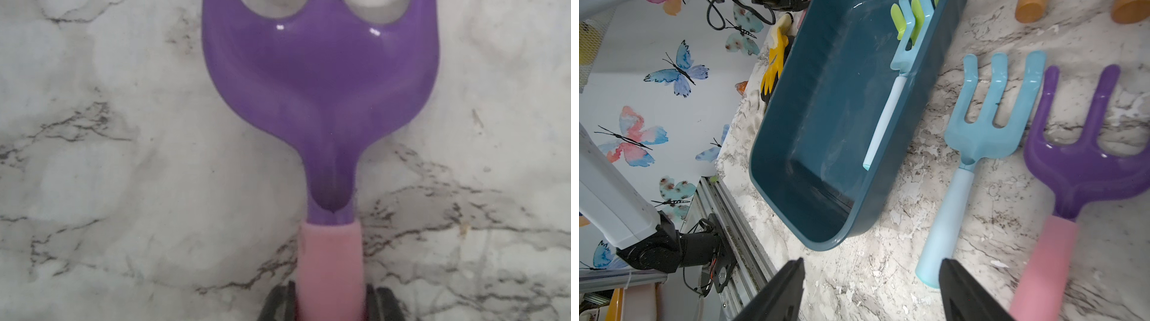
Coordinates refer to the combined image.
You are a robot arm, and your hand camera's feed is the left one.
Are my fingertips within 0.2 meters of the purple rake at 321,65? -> yes
